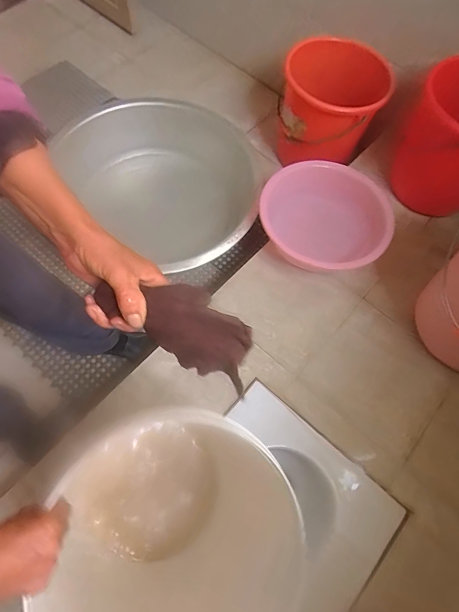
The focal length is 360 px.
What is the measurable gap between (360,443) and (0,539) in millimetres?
711

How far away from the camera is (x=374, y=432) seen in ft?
2.67

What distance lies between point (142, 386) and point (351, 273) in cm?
60.1

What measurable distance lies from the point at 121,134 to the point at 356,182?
78.4cm

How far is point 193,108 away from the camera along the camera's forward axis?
3.696 ft

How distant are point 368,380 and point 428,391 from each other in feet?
0.46

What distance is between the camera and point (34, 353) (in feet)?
3.20

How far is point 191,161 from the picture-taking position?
119.3 cm

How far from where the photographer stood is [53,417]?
0.92 metres

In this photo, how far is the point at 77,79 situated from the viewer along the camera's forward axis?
1.36 m

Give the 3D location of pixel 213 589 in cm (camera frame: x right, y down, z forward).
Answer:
(-2.8, 50.6, 61.6)

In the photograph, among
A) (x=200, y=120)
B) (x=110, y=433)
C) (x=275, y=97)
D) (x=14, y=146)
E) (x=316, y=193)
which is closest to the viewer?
(x=14, y=146)

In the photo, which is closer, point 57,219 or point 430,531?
point 57,219

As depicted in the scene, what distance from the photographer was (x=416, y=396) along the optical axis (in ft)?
2.77

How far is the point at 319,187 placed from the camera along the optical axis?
937 mm

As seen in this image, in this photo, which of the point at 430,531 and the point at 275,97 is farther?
the point at 275,97

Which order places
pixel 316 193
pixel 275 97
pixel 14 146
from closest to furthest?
pixel 14 146 < pixel 316 193 < pixel 275 97

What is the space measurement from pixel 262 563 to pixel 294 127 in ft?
3.54

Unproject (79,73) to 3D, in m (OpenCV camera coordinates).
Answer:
(-0.553, -0.852, 1.383)

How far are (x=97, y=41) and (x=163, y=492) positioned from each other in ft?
5.54

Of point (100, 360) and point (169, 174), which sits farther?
point (169, 174)

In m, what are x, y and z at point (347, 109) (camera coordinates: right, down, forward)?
(0.289, -0.476, 0.922)

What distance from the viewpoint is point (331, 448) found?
794 mm
